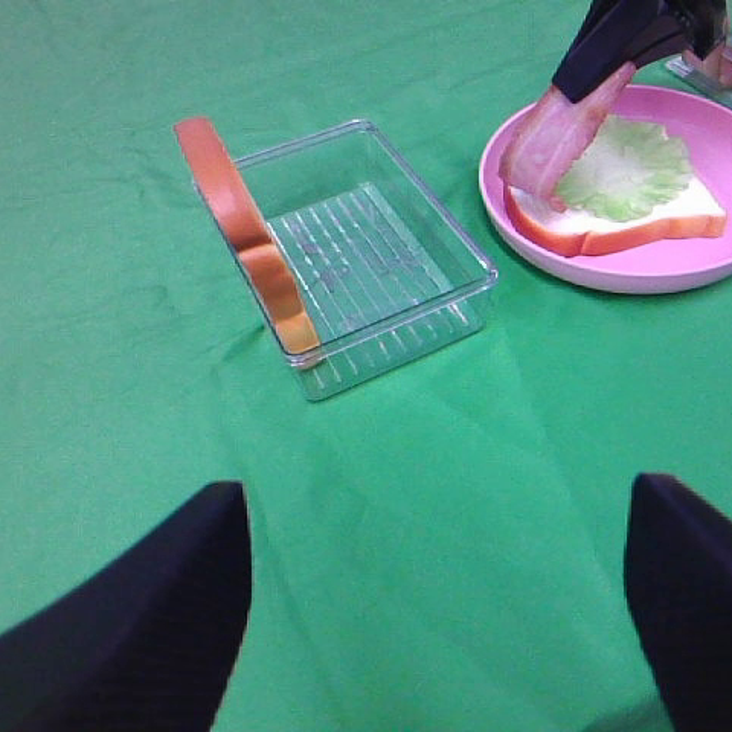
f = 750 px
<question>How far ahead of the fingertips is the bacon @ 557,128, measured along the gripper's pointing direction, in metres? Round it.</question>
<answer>about 0.37 m</answer>
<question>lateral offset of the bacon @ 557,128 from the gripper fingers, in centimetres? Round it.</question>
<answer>8 cm to the right</answer>
